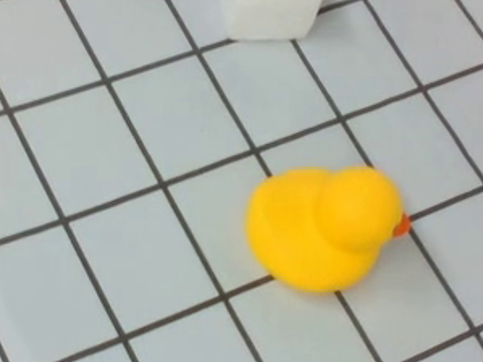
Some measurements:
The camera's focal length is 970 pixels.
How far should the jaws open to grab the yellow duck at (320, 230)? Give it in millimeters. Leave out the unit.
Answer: 56
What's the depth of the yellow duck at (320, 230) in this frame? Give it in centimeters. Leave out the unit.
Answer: 34.9
